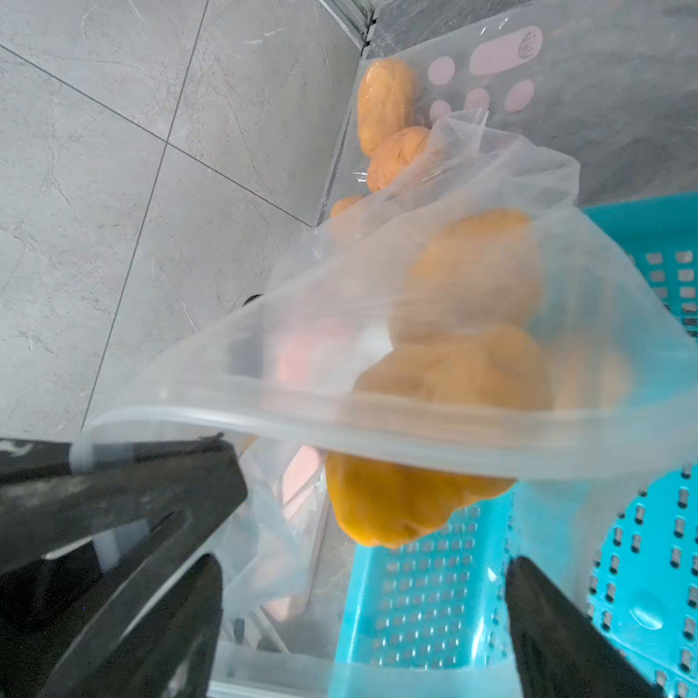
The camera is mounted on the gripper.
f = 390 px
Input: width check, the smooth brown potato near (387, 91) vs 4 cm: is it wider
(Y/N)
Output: Y.
